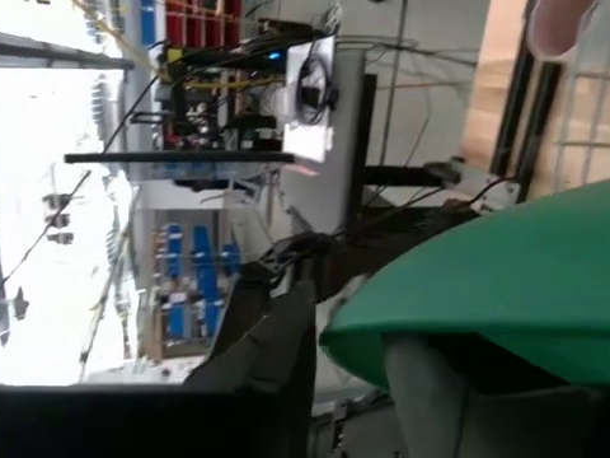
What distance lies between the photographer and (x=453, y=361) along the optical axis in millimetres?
65

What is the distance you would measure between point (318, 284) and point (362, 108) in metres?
0.53

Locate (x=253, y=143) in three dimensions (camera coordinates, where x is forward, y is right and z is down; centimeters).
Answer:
(338.5, -42.1, -70.3)

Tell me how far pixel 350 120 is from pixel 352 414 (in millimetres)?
741

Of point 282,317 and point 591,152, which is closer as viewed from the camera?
point 282,317

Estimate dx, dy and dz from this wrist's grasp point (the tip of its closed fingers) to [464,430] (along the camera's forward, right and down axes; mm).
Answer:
(-48, 12, 11)

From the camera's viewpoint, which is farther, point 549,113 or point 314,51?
point 314,51

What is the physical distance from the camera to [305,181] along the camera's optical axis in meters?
1.17

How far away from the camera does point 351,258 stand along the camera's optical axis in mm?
497

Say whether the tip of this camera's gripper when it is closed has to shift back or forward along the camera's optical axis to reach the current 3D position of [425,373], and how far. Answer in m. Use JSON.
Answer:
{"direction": "back", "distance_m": 0.034}

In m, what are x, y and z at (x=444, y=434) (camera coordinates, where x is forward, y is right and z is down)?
(0.067, 0.023, 0.034)

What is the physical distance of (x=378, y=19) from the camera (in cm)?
276.2

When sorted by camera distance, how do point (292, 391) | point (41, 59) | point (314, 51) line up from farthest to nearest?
point (41, 59) > point (314, 51) > point (292, 391)

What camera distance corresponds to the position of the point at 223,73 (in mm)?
1285

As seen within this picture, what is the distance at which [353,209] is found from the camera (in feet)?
3.11

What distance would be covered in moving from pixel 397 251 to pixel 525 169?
25.6 centimetres

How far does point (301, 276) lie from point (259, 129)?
9.971 ft

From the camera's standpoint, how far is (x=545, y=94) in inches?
23.20

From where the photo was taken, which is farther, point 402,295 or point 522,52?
point 522,52

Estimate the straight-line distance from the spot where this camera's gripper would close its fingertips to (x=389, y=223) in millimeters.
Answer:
811

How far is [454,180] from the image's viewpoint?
76.6 cm

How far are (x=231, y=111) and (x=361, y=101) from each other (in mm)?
2734

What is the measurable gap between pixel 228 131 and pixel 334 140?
2.57m

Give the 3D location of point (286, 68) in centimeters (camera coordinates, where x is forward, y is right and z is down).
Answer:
(120.8, -5.4, -47.2)

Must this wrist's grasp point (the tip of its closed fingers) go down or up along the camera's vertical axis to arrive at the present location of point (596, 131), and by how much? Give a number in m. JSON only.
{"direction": "up", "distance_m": 0.146}

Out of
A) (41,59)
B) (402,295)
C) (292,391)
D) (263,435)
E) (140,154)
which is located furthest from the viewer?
(41,59)

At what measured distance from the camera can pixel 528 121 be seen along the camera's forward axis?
61.9 centimetres
